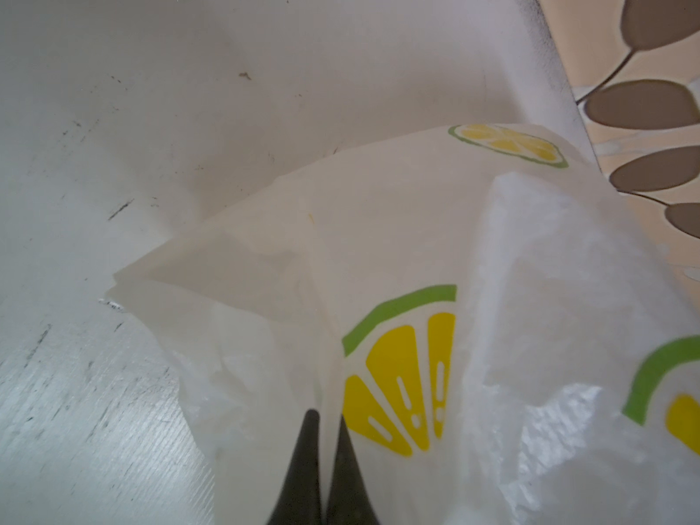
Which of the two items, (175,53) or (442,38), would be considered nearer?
(175,53)

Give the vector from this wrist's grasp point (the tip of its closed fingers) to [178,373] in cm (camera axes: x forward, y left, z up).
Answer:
(6.4, 8.8, -0.8)

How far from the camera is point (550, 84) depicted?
0.32m

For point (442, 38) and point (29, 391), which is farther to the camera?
point (442, 38)

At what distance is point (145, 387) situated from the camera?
150mm

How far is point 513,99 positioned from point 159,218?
12.47 inches

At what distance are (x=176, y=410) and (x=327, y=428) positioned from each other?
12.8cm

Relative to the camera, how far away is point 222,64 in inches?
5.90

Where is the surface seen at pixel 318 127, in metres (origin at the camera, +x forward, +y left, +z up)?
(0.185, 0.021, 0.080)

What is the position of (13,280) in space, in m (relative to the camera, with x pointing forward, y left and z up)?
(0.116, 0.148, -0.007)

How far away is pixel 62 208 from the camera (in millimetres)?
122

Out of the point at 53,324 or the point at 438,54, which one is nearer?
the point at 53,324

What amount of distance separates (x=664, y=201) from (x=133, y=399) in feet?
2.13

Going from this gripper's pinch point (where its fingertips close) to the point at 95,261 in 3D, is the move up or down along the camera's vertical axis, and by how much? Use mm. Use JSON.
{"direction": "up", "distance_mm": 52}

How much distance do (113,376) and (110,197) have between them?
0.09 m

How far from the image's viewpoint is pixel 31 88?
0.11m

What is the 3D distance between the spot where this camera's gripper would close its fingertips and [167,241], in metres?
0.12

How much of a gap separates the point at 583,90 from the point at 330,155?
36.0 cm

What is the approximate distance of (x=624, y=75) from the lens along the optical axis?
33.9 centimetres

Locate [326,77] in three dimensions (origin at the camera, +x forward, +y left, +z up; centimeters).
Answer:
(18.3, 1.6, 10.9)

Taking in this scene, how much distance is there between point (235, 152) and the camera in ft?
0.52

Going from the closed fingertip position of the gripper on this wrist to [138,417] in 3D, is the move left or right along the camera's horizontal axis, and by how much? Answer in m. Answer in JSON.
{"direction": "left", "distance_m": 0.107}

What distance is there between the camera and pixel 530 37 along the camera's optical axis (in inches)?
11.47

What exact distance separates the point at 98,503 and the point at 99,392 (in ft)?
0.20

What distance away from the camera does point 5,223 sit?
112 millimetres
